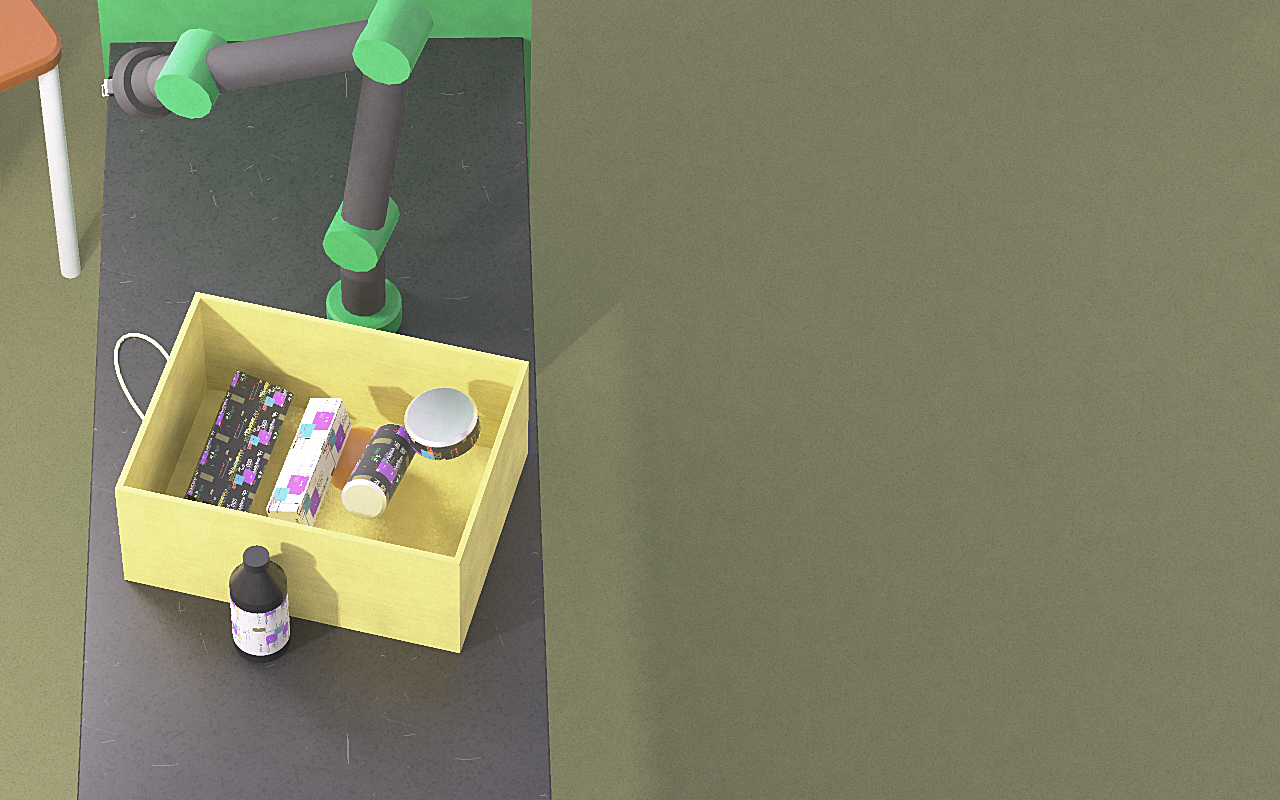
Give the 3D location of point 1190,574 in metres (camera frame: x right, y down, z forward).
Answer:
(0.749, 0.237, 6.000)

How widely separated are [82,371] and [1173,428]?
152.7 cm

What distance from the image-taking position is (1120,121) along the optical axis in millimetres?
6521

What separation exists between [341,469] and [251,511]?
12.4 centimetres

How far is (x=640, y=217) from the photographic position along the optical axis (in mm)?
6379

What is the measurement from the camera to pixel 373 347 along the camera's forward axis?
16.771 feet

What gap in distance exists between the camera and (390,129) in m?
5.017

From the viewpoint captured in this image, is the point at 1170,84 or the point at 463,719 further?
the point at 1170,84

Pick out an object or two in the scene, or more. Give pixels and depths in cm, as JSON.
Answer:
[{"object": "can", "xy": [378, 472], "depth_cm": 498.9}]

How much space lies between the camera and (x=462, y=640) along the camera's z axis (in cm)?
501.9

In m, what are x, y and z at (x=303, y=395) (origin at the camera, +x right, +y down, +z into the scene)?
(-0.398, -0.005, 5.215)

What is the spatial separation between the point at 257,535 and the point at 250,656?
15.0cm

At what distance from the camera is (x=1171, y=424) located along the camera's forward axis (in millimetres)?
6163

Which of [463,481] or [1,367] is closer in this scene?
[463,481]

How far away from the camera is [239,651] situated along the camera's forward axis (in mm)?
5006

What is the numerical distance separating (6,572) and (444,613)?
1.169 meters

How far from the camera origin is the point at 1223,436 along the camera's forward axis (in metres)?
6.152

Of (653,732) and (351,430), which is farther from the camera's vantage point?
(653,732)
